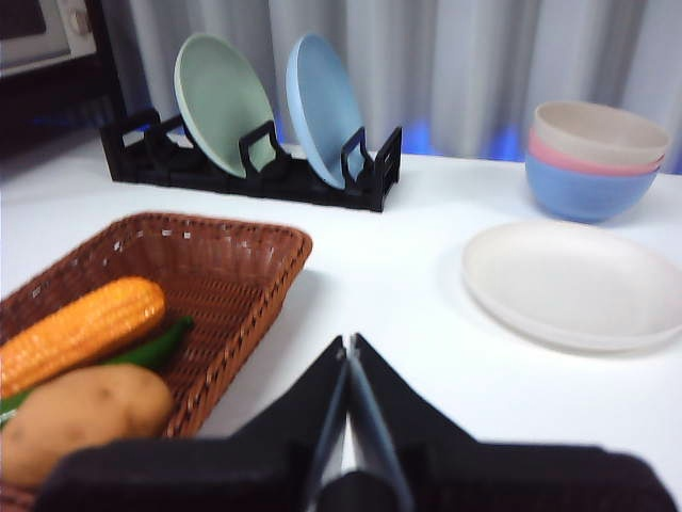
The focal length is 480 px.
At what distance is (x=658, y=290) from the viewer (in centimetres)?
44.5

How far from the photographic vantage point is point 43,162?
0.758 metres

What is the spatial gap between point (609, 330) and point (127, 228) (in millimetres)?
438

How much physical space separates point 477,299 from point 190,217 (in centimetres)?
27.9

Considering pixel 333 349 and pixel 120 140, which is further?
pixel 120 140

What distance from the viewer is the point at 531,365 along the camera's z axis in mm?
382

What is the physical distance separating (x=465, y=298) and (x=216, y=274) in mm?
238

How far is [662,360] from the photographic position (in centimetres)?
38.5

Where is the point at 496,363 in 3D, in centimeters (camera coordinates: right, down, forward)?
(11.7, 8.7, 38.4)

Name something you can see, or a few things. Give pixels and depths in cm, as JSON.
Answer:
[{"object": "basket", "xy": [229, 261], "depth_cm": 45.4}, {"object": "corn", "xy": [80, 332], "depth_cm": 33.1}]

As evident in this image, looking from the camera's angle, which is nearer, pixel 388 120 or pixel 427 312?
pixel 427 312

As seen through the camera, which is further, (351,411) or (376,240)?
(376,240)

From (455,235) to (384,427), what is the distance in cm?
49.6

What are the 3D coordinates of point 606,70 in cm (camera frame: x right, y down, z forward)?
(37.1, -26.5, 69.7)

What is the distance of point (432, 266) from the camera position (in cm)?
50.7

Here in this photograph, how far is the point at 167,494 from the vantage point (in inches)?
2.11

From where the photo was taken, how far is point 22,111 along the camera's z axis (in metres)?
0.678

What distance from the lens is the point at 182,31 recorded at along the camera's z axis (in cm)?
80.6
